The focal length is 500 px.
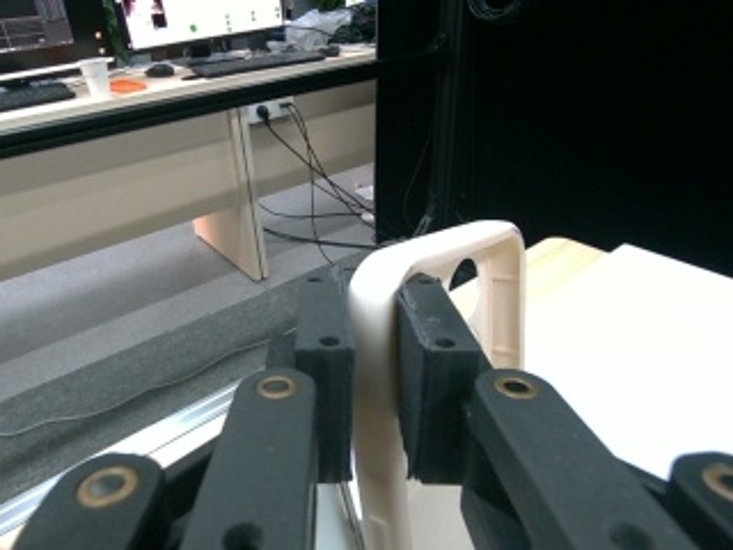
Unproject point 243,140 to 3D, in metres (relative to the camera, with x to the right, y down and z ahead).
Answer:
(-0.404, -0.440, 1.605)

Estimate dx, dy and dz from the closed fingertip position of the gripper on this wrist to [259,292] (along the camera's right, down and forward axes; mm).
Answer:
(-404, 57, 1741)

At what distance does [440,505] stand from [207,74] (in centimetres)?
158.8

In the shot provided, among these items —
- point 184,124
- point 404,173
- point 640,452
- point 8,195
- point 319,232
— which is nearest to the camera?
point 640,452

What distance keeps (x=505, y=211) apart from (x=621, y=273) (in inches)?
36.90

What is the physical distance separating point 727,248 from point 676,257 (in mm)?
102

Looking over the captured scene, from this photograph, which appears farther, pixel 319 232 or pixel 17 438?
pixel 319 232

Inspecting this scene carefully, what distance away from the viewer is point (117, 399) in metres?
1.396

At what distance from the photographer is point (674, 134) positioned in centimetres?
111.0

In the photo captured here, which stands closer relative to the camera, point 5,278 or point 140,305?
point 5,278

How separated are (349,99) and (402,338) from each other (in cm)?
182.7

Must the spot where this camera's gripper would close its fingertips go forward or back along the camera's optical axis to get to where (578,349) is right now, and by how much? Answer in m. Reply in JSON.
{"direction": "forward", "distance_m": 0.395}

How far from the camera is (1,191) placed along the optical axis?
123.8 cm

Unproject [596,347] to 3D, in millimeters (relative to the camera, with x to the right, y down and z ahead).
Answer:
(226, 71, 510)

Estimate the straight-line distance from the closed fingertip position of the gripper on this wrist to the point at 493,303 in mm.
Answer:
51

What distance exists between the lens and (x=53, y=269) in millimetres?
2047

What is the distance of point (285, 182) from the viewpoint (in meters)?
1.793

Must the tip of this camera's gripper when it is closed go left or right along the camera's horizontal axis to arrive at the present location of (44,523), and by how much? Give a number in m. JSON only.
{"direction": "left", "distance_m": 0.032}

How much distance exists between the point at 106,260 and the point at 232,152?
90.9 cm

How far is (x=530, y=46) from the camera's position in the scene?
127.4 cm

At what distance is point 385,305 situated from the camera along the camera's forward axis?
94 mm

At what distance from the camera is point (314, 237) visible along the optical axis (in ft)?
7.187

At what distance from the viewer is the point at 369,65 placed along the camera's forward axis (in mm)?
1287

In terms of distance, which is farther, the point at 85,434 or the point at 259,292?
the point at 259,292

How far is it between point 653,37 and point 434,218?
0.755 m

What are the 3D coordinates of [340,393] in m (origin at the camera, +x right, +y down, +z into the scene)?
(-0.004, 0.019, 0.079)

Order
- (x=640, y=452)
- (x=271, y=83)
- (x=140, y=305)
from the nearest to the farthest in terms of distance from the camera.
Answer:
1. (x=640, y=452)
2. (x=271, y=83)
3. (x=140, y=305)
